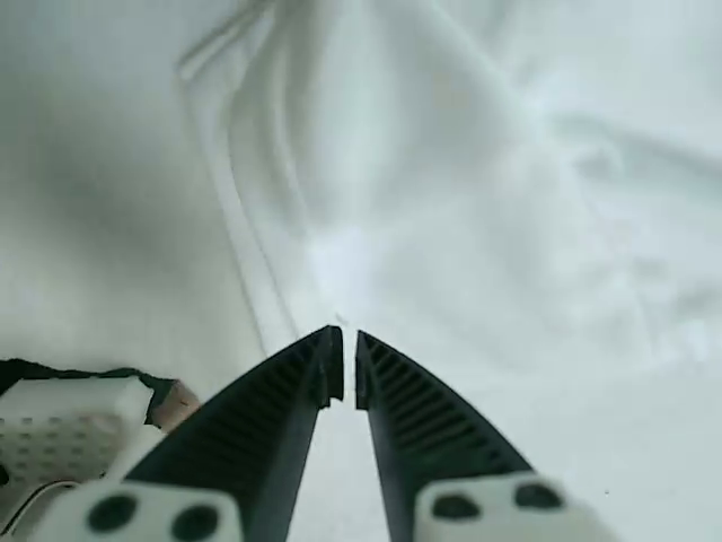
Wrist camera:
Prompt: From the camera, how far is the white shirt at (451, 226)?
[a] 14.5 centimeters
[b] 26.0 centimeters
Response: a

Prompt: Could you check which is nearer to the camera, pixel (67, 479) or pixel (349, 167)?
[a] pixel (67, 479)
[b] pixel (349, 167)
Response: b

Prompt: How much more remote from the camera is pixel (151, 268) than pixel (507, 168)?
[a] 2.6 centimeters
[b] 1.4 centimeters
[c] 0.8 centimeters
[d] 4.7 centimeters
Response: a

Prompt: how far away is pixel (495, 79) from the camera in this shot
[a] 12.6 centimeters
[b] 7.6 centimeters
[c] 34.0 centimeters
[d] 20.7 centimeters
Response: a

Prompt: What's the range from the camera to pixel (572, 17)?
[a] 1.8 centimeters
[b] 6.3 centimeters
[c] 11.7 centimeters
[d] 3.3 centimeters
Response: c

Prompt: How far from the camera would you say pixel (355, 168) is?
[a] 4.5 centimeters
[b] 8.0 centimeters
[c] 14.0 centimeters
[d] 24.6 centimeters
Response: c

